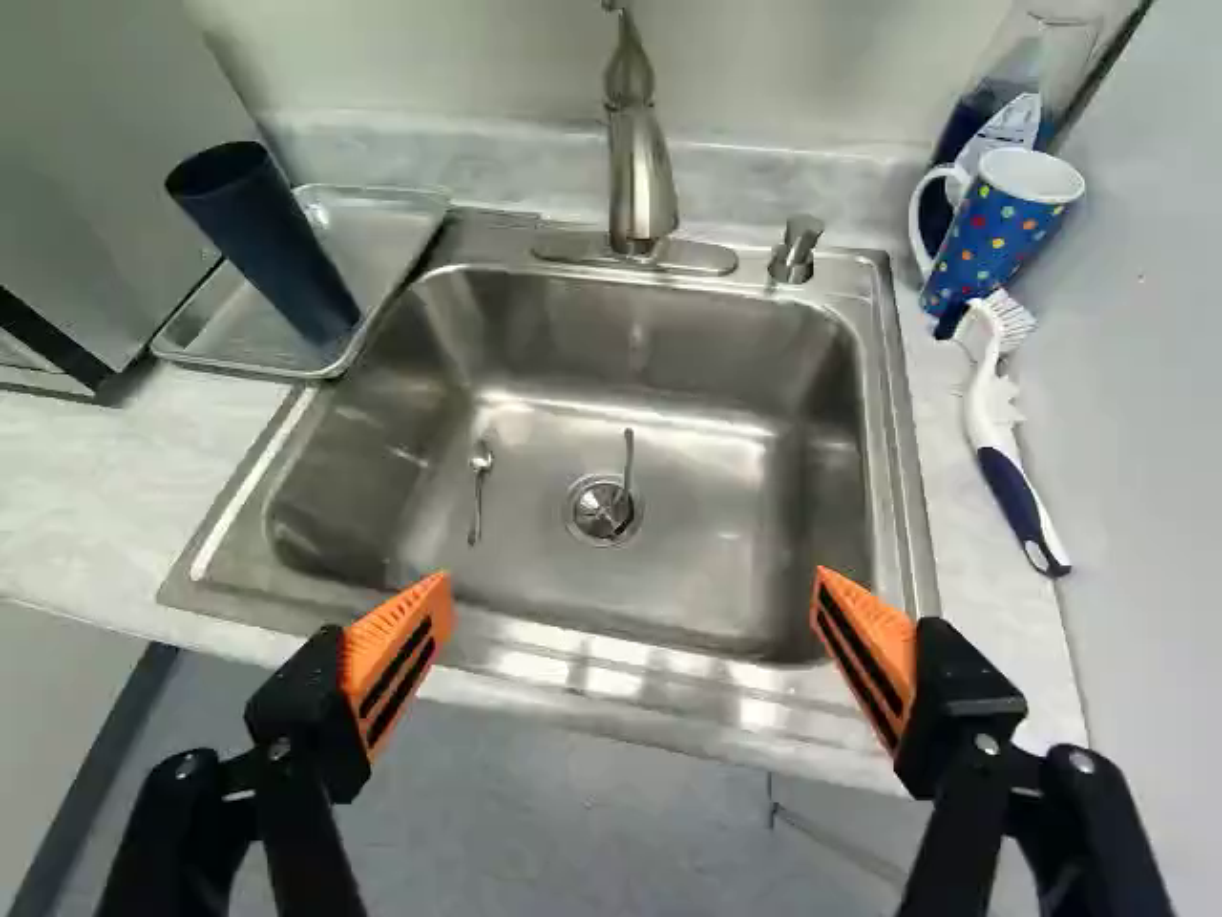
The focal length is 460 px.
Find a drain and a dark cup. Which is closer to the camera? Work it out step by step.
Drain: at (604, 514), depth ≈ 64.1 cm
Dark cup: at (231, 190), depth ≈ 36.0 cm
Comparison: 36.0 < 64.1
Closer to the camera: dark cup
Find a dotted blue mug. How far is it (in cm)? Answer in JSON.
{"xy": [1016, 201], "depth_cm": 37.9}
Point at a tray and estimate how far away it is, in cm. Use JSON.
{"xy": [375, 230], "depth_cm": 61.3}
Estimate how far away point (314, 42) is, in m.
0.517
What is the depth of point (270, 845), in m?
0.085
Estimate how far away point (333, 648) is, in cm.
12.4
